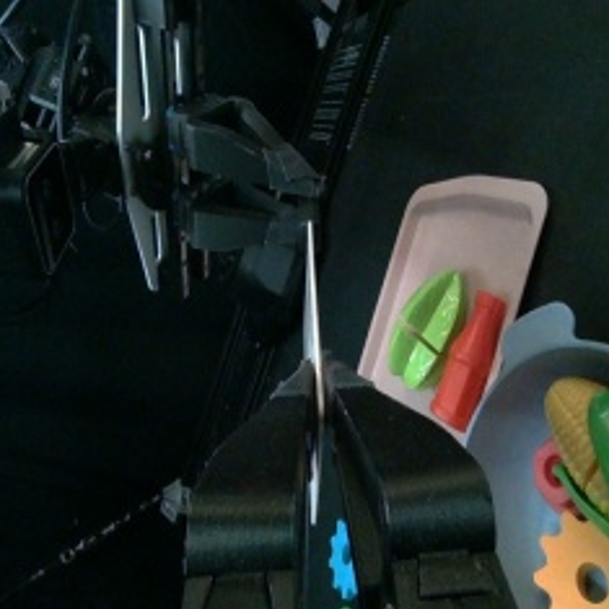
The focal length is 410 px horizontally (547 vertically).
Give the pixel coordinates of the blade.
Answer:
(312, 294)

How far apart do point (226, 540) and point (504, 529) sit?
22.0 centimetres

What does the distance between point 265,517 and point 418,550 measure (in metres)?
0.027

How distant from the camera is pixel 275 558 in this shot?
0.069 metres

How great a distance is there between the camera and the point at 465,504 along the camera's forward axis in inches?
2.77

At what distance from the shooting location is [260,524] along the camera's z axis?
0.228 ft

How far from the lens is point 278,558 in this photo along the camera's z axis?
6.9 cm

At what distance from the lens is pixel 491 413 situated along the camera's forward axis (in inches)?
9.17

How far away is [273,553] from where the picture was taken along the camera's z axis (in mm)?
69

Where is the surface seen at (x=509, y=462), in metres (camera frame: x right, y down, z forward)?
(0.120, 0.070, 0.235)

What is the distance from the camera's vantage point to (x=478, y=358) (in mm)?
282

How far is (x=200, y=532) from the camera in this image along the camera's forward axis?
6.9 cm

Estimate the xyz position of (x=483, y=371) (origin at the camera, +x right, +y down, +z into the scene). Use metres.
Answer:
(0.125, 0.035, 0.281)
